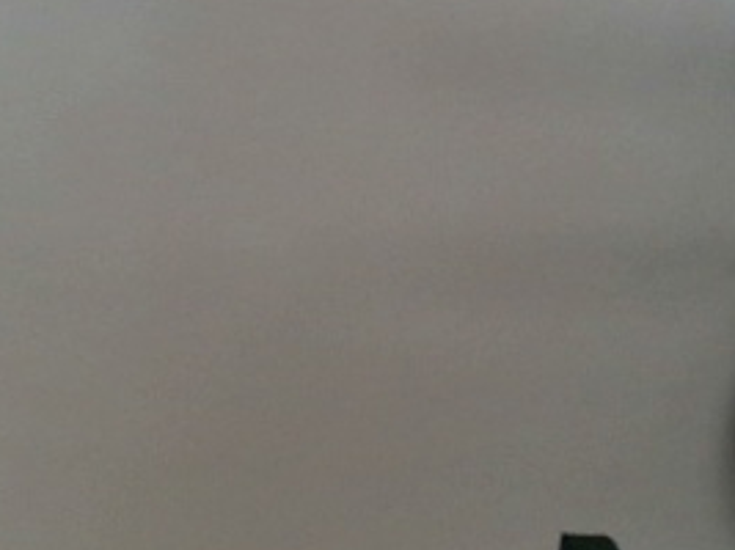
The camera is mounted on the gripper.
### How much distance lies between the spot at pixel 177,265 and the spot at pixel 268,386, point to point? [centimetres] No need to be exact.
approx. 7cm

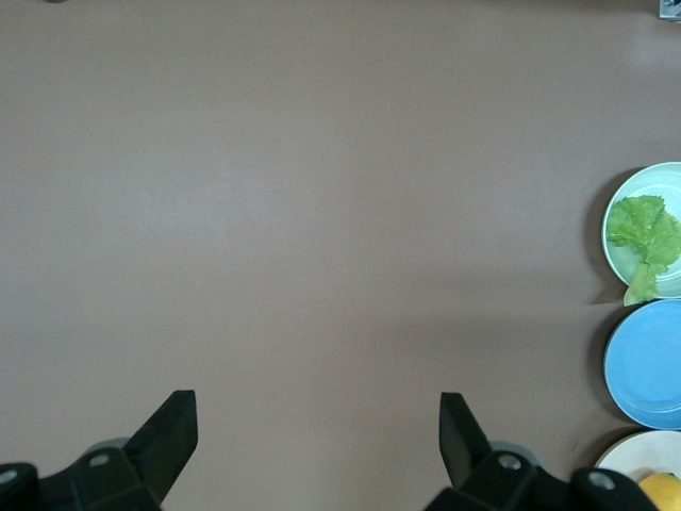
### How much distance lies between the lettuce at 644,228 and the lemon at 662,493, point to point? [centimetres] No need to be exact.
approx. 40cm

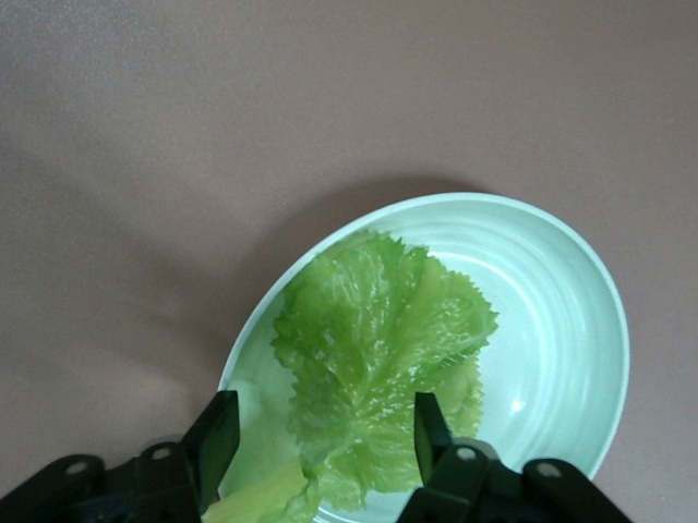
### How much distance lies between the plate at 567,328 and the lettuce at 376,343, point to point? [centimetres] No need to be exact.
approx. 10cm

